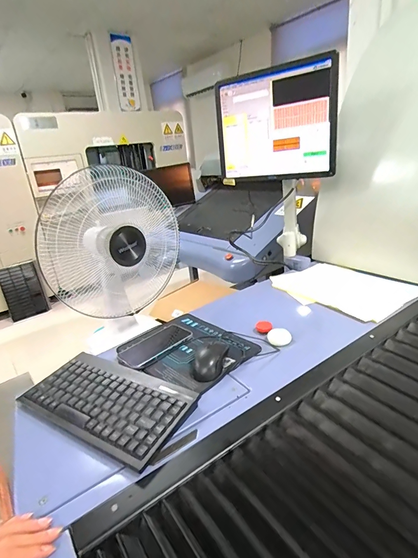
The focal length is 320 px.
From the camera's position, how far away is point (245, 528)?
368mm

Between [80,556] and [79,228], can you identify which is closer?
[80,556]

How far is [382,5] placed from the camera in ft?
5.03

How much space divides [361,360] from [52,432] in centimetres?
54.5

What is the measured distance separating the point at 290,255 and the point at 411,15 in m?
0.70

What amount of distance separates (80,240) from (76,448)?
79.9 cm

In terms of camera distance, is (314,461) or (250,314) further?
(250,314)

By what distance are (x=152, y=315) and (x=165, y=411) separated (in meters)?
0.93

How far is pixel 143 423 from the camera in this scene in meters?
0.48

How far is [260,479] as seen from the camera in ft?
1.38

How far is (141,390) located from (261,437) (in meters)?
0.21

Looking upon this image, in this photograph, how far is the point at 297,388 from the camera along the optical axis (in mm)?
553

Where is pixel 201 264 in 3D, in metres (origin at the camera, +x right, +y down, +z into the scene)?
(-0.053, -0.101, 2.236)

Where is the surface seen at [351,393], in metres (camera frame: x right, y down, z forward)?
(0.236, 0.189, 0.535)

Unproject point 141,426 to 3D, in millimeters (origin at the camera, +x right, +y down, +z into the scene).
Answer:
(-99, 216, 474)

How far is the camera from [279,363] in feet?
2.04

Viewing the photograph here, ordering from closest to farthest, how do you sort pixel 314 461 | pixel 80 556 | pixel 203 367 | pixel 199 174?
1. pixel 80 556
2. pixel 314 461
3. pixel 203 367
4. pixel 199 174

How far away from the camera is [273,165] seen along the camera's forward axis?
100.2cm

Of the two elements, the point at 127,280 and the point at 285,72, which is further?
the point at 127,280

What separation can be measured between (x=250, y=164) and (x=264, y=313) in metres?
0.50

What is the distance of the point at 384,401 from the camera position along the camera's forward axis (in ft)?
1.68

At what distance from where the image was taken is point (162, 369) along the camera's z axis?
63.2 centimetres

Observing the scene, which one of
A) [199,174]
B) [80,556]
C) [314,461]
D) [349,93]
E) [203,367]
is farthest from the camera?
[199,174]
